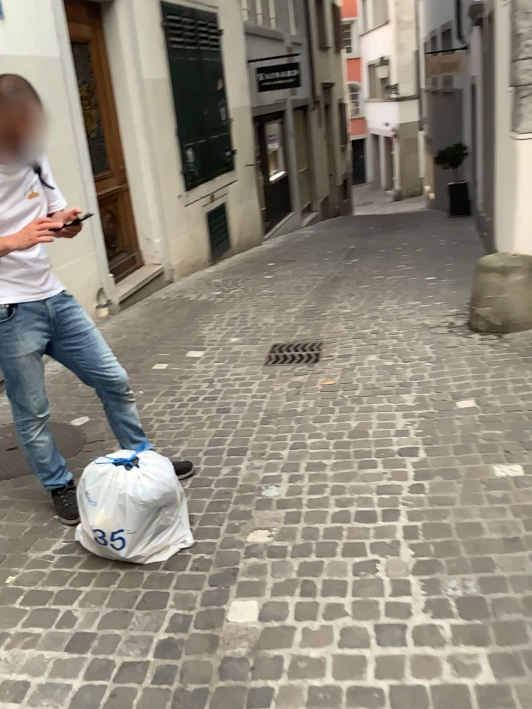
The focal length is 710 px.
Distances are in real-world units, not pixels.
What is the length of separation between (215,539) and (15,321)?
3.62 feet

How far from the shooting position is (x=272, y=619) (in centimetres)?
221

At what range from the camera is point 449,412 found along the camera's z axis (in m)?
3.52

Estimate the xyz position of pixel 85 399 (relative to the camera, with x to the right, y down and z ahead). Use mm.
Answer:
(-1081, 267, 4239)

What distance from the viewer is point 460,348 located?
4.40 meters

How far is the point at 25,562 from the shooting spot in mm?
2650

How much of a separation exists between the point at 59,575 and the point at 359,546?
3.56ft

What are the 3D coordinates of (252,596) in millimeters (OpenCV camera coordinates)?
(-44, 793, 2333)

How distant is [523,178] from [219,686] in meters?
3.69

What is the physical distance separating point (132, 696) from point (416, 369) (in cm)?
268

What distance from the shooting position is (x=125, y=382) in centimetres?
297

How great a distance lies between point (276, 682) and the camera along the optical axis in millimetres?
1957

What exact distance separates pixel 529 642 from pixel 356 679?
1.62 ft

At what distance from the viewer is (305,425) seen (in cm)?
360

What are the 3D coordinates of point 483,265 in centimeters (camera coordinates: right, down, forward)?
(141, -58, 461)

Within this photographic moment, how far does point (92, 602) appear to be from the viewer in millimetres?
2386

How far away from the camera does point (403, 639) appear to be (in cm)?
205

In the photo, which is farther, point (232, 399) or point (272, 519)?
point (232, 399)

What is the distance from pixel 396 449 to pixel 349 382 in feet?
3.13
